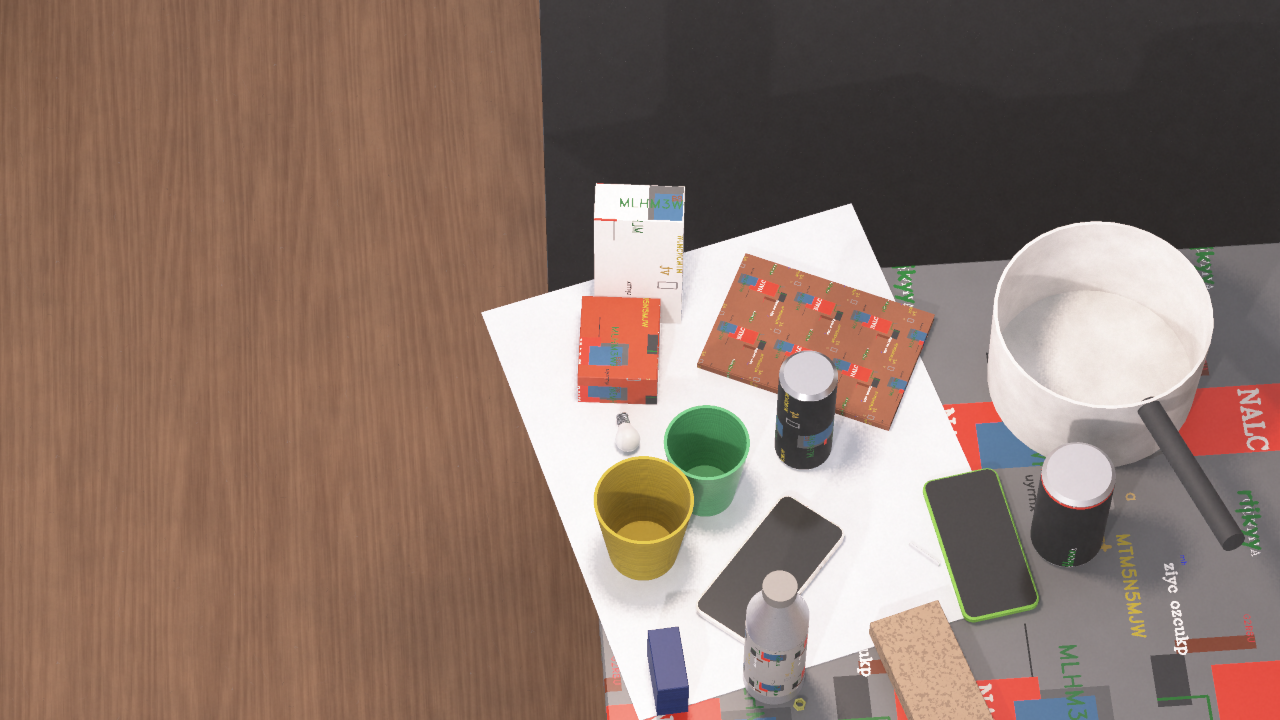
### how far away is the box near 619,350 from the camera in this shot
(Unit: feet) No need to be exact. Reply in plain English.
12 feet, roughly.

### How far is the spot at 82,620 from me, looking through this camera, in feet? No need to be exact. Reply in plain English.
15 feet.

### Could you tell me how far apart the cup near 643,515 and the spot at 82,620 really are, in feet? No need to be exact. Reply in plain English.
My estimate is 4 feet.

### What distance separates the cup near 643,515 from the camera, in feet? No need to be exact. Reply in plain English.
12 feet.

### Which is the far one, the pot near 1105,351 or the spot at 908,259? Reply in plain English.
The spot at 908,259.

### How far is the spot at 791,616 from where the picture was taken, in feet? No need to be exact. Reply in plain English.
Around 11 feet.

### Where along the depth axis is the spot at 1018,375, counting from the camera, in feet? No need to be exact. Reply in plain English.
12 feet or so.

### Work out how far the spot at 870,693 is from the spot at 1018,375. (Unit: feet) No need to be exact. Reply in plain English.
Somewhere around 1 foot.

